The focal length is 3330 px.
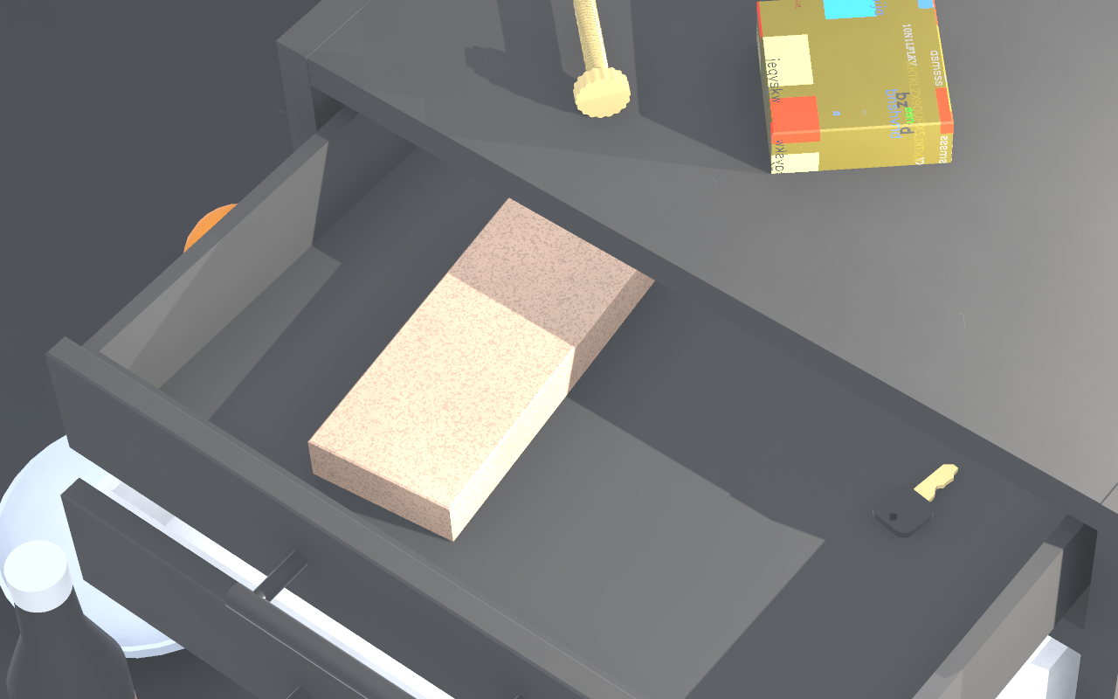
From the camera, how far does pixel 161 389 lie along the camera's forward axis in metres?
1.46

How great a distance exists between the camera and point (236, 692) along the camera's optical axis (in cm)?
180.0

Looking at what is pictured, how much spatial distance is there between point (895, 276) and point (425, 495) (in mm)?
215

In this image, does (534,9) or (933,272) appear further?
(534,9)

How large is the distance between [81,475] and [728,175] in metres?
0.58

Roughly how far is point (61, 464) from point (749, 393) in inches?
21.67

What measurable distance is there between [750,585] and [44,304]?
0.72 meters

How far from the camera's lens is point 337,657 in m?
1.32

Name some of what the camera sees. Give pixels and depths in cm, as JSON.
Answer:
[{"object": "bolt", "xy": [598, 79], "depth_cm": 141.8}, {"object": "box", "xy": [476, 370], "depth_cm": 142.8}]

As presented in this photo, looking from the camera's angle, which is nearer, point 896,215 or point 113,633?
point 896,215

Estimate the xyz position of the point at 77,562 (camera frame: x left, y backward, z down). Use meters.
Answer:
(0.268, -1.853, 0.118)

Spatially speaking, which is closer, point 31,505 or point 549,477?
point 549,477

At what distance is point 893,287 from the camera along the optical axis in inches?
53.87

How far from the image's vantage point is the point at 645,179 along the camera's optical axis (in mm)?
1412

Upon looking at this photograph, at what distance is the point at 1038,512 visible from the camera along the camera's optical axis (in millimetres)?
1397

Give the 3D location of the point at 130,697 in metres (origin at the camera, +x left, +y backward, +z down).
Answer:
(0.213, -1.654, 0.173)

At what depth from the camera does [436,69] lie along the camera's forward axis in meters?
1.46

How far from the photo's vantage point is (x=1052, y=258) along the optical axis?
1.37 m
